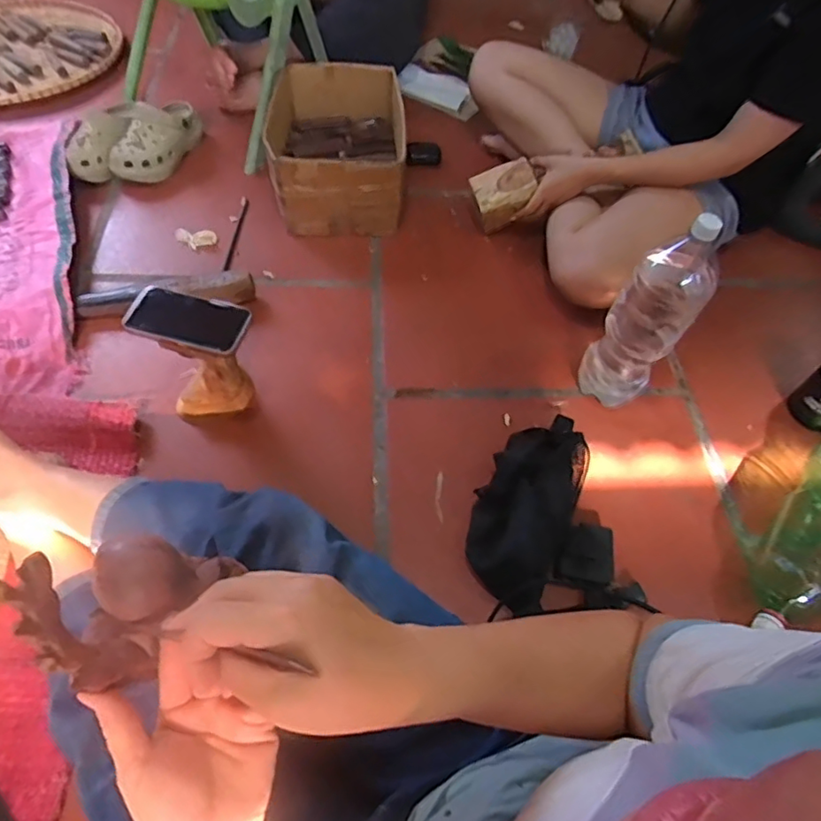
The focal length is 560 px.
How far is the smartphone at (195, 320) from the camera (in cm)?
73.2
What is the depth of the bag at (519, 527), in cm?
76.8
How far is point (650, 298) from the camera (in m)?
0.75
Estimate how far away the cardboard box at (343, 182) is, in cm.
108.1
